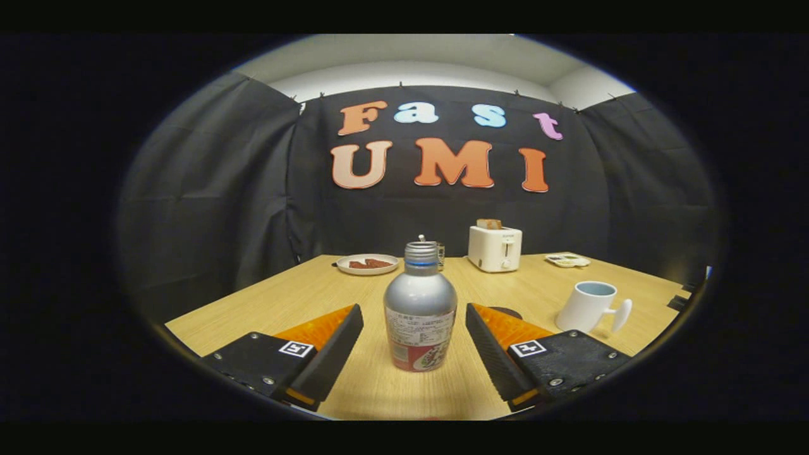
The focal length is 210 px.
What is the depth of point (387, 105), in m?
0.779
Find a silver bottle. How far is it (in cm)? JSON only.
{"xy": [420, 308], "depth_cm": 16.0}
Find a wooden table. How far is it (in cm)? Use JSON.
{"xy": [265, 303], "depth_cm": 32.3}
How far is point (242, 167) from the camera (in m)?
0.630
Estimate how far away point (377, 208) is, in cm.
85.5
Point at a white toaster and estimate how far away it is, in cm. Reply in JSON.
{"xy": [494, 248], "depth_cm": 54.5}
